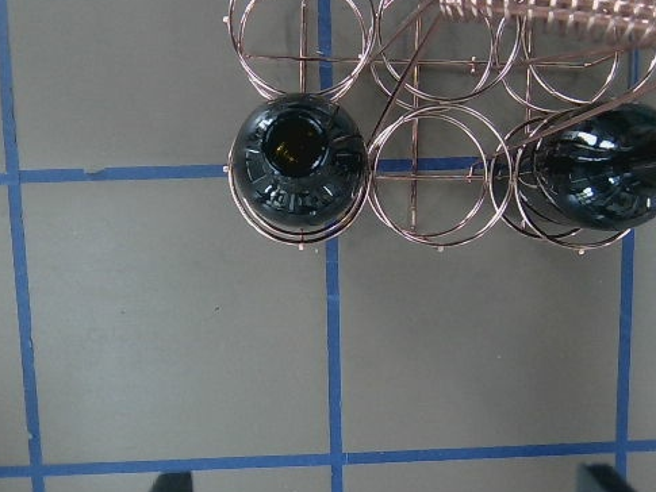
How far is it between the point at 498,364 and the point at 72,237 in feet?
1.163

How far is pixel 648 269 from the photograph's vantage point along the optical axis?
500 mm

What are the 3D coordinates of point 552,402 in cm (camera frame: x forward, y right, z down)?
(51.2, 18.5, 12.9)

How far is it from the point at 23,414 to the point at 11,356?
49 millimetres

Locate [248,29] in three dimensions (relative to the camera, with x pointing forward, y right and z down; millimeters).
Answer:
(476, -61, -165)

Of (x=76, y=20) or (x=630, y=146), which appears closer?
(x=630, y=146)

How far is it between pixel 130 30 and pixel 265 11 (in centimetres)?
10.3

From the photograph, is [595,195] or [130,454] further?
[130,454]

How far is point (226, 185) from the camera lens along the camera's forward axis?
489 millimetres

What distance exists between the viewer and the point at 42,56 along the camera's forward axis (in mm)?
476

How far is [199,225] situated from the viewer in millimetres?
492

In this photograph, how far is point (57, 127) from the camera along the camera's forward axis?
18.97 inches

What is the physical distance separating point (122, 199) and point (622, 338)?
0.416 m

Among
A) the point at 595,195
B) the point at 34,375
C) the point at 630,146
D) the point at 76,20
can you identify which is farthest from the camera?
the point at 34,375

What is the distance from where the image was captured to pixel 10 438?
51.0cm

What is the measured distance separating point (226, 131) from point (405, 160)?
14.0 cm

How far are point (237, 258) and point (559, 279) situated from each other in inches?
10.17

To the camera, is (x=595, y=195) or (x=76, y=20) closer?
(x=595, y=195)

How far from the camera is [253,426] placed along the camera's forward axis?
511 mm

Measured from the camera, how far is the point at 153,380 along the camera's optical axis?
1.660 ft

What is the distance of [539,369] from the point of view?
1.668 feet

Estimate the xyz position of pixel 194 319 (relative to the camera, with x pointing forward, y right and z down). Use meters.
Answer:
(0.500, -0.107, 0.059)

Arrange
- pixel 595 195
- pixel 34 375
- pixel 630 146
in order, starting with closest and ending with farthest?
1. pixel 630 146
2. pixel 595 195
3. pixel 34 375
